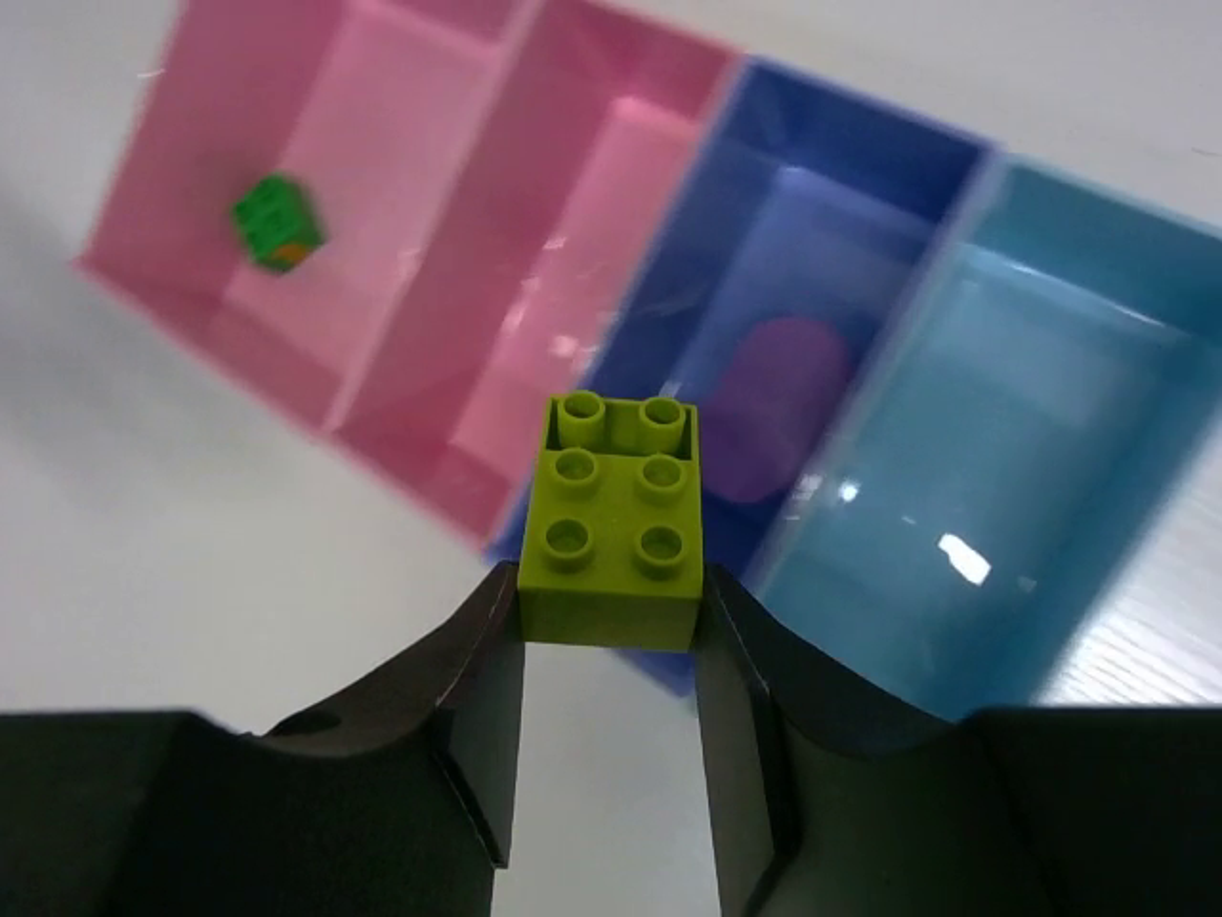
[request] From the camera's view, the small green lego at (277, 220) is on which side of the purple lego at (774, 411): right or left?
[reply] left
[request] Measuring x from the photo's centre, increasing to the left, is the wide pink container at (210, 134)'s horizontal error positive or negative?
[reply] positive
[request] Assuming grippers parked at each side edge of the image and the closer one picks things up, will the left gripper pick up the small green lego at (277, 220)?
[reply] yes
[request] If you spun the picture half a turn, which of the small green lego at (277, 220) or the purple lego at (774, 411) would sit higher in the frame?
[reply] the purple lego
